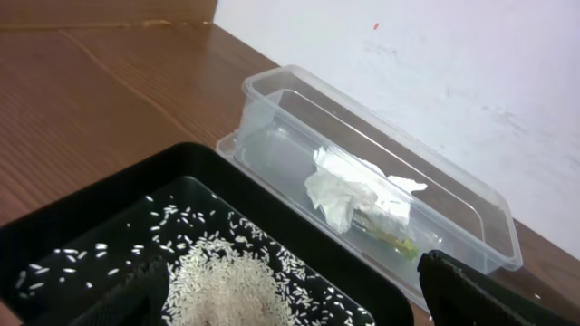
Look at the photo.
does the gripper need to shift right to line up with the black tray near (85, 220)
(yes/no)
No
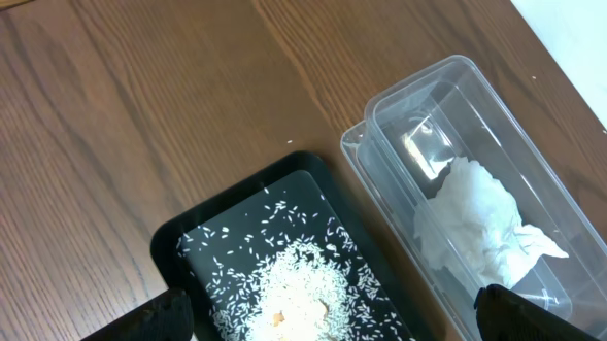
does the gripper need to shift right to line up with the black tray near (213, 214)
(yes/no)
No
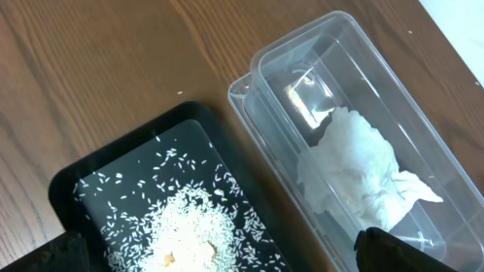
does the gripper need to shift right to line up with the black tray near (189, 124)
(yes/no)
No
